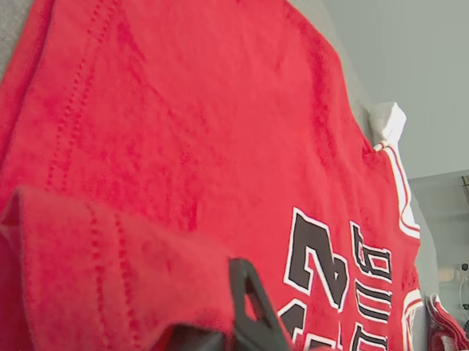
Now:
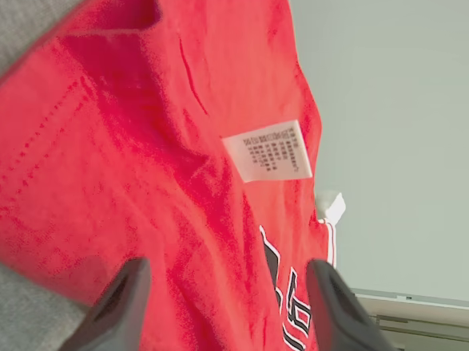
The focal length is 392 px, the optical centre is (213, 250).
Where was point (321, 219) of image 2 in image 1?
[378, 145]
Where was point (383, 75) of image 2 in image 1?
out of view
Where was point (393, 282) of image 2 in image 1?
out of view
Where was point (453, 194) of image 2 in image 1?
out of view
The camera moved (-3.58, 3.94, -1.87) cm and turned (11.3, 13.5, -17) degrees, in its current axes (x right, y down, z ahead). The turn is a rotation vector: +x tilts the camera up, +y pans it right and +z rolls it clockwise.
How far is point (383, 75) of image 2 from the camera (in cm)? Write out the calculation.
In image 1: out of view, so can't triangulate
Depth by eye ≈ 62.2 cm
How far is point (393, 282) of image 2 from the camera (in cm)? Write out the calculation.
In image 1: out of view, so can't triangulate
Depth by eye ≈ 92.3 cm
